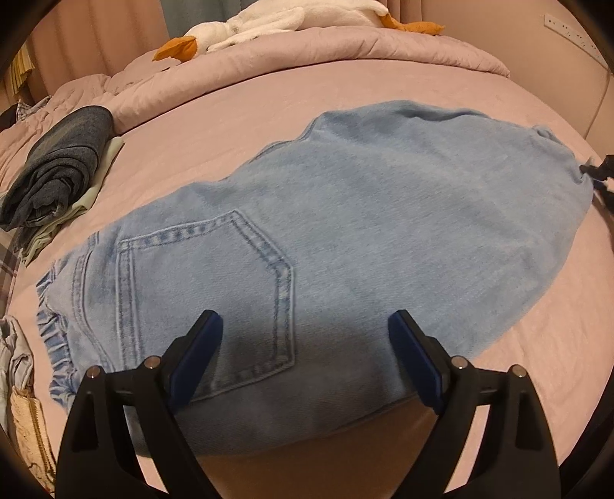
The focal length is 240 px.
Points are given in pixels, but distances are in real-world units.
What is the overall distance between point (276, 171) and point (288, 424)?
159 millimetres

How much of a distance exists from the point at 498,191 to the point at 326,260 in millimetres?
157

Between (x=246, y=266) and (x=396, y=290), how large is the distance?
81 mm

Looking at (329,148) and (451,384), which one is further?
(329,148)

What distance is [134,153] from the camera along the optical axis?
0.259 m

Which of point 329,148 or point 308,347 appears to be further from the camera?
point 329,148

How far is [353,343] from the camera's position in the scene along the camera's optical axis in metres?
0.103

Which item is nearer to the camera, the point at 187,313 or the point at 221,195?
the point at 187,313

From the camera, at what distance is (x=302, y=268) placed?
124mm

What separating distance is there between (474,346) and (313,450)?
0.314 feet

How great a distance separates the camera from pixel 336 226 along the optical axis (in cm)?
13.8

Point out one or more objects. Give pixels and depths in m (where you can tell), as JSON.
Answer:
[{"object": "rolled duvet", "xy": [345, 53], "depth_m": 0.368}, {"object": "white plush goose", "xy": [268, 23]}, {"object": "pink bed", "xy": [230, 126], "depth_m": 0.243}]

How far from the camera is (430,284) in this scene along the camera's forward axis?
0.375 ft

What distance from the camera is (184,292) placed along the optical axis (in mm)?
122

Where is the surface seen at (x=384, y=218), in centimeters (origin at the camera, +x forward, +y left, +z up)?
(13.8, -4.7, 2.0)

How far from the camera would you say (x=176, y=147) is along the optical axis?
0.779 feet

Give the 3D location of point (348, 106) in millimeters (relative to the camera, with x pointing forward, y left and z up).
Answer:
(244, -49, 174)

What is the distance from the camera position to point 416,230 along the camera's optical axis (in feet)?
0.432
